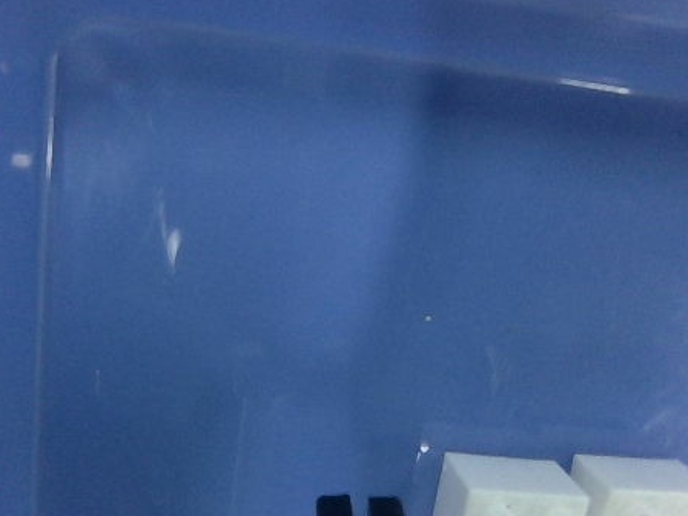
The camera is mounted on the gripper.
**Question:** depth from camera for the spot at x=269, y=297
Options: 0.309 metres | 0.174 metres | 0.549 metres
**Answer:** 0.174 metres

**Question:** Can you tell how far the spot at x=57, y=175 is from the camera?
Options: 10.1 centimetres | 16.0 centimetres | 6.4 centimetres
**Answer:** 16.0 centimetres

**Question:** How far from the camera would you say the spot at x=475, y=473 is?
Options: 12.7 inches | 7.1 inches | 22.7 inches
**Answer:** 7.1 inches

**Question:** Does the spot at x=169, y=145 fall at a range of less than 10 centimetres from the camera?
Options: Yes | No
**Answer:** No

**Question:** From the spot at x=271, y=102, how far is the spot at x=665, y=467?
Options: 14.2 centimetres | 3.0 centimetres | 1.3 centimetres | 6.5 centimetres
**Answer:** 14.2 centimetres

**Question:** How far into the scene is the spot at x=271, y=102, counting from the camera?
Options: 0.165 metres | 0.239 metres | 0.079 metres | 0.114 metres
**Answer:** 0.165 metres

